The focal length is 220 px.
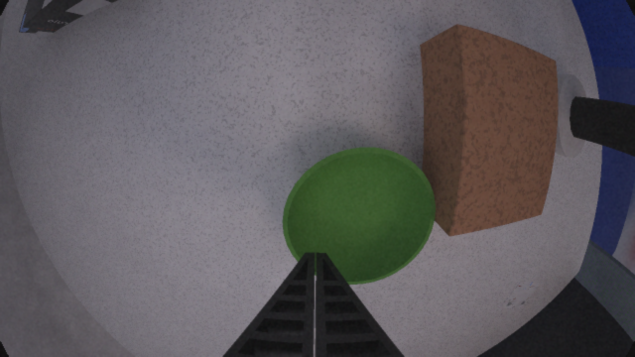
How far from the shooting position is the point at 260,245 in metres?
0.168

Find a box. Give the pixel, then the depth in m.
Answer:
[486, 128], 0.090 m

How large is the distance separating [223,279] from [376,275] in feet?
0.454

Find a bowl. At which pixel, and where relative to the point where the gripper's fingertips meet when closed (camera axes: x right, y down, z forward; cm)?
(360, 212), offset (3.2, -1.8, 5.0)

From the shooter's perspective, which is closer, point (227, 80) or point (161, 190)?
point (227, 80)

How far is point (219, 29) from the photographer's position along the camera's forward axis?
11.9cm

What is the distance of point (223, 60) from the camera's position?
12.6 cm

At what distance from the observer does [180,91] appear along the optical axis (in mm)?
132

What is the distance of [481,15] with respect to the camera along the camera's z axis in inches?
4.25

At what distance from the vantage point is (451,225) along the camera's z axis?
0.108m

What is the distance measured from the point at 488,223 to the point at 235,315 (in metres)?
0.249

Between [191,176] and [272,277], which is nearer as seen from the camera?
[191,176]

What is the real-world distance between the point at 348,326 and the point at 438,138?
4.44 inches

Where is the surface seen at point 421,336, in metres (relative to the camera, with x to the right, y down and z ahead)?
(0.135, 0.205, 0.214)

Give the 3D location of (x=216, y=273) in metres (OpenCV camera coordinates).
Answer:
(-0.094, 0.089, 0.180)

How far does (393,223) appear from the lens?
15.3cm

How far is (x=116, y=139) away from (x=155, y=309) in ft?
0.763

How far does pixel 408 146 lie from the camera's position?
0.143 metres
